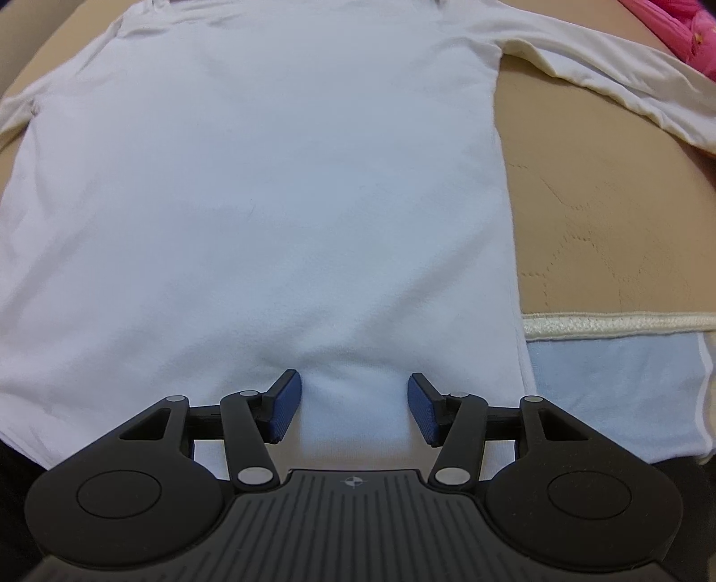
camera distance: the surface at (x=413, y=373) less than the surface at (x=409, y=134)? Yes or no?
Yes
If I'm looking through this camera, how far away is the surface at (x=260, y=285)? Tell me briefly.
Maybe 157 millimetres.
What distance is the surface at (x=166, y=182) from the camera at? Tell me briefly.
Somewhere near 174 millimetres.
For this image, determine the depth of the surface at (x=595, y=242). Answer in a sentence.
It's 168 millimetres away.
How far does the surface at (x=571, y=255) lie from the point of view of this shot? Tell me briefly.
Roughly 166 millimetres from the viewpoint.
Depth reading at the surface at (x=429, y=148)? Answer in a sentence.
Its depth is about 175 millimetres.
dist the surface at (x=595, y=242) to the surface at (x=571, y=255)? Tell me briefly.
Close to 27 millimetres.
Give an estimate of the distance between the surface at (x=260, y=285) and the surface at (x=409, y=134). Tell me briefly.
121 millimetres
